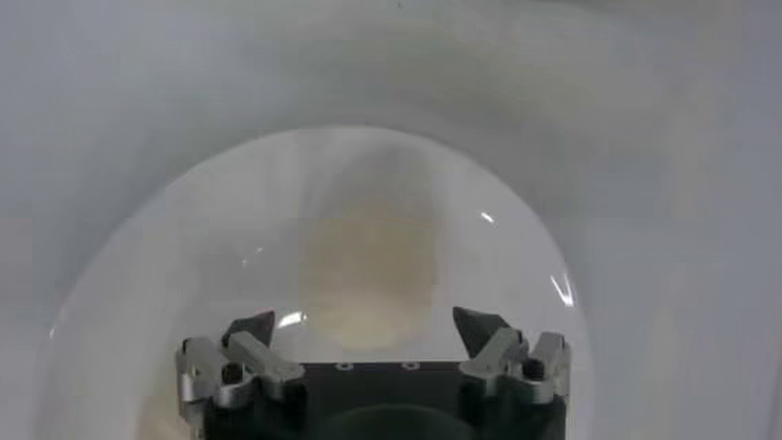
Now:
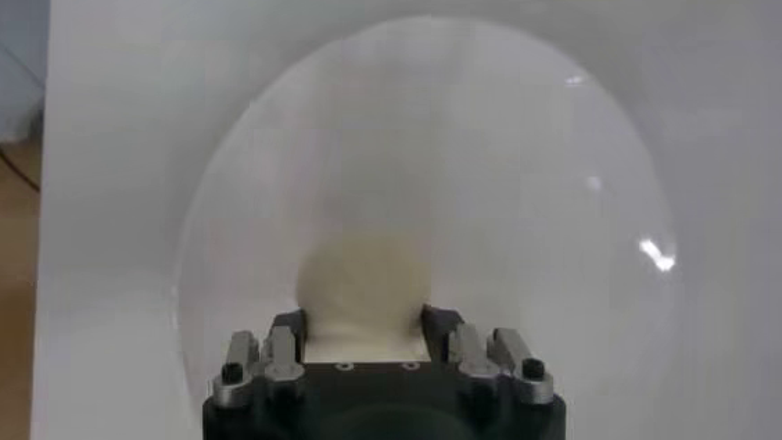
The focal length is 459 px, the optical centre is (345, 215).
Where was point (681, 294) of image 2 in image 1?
[603, 418]
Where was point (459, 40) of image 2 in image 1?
[384, 150]
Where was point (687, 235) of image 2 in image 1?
[614, 357]
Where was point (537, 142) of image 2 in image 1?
[461, 255]
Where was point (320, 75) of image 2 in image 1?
[228, 175]
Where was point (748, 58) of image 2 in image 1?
[691, 183]
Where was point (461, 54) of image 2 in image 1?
[385, 163]
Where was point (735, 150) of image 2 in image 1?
[671, 274]
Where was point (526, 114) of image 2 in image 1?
[451, 226]
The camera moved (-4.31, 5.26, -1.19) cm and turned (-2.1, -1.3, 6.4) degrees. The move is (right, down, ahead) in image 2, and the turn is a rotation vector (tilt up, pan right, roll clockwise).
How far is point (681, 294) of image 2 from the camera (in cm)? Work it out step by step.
In image 1: (603, 418)
Lens distortion: small
With the camera's turn undone = (603, 418) rotated by (2.1, 1.3, -6.4) degrees = (633, 370)
Disparity in y = 370 - 294 = 76 px
Pixels from centre = 370 - 215 = 155 px
Depth = (focal length * move down - pixels from centre * move ahead) / disparity = (459 * 5.26 - 155 * (-1.19)) / 76 = (2414.34 - (-184.45)) / 76 = 2598.79 / 76 = 34.2 cm
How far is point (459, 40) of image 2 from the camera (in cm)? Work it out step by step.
In image 1: (384, 150)
Lens distortion: small
With the camera's turn undone = (384, 150) rotated by (2.1, 1.3, -6.4) degrees = (386, 128)
Disparity in y = 128 - 40 = 88 px
Pixels from centre = 128 - 215 = -87 px
Depth = (focal length * move down - pixels from centre * move ahead) / disparity = (459 * 5.26 - (-87) * (-1.19)) / 88 = (2414.34 - 103.53) / 88 = 2310.81 / 88 = 26.3 cm
